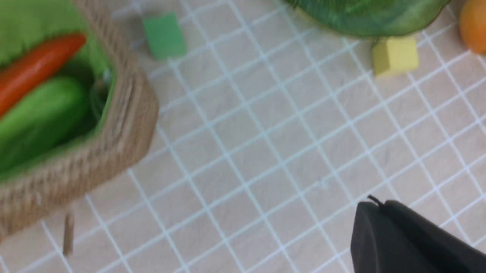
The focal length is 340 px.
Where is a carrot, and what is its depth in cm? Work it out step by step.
Location: (38, 65)
Opposite edges: (25, 55), (45, 80)
Apparent span = √((45 - 25)² + (80 - 55)²) = 32 px
Real span ≈ 2.6 cm
Distance = focal length × real span / apparent span = 340 × 2.6 / 32 = 27.6 cm
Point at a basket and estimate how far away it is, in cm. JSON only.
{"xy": [56, 181], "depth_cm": 24.0}
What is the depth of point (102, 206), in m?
0.345
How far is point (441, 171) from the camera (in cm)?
40.0
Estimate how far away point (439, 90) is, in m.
0.412
